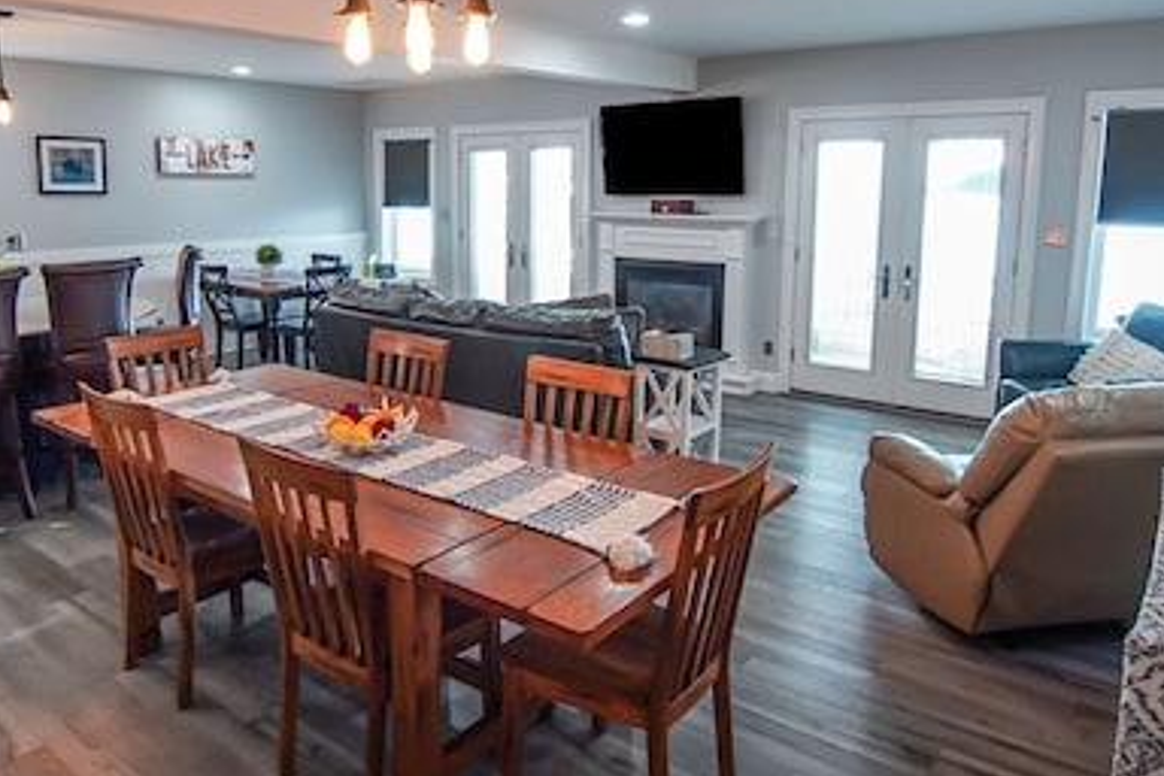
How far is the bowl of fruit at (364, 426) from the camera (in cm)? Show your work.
Opposite edges: (320, 431), (418, 421)
Real size ~ 30.6 cm
Size in pixels = sqrt((418 - 320)**2 + (431 - 421)**2) = 99 px
Focal length ~ 870 px
Distance = focal length * real size / size in pixels = 870 * 30.6 / 99 = 268.9 cm
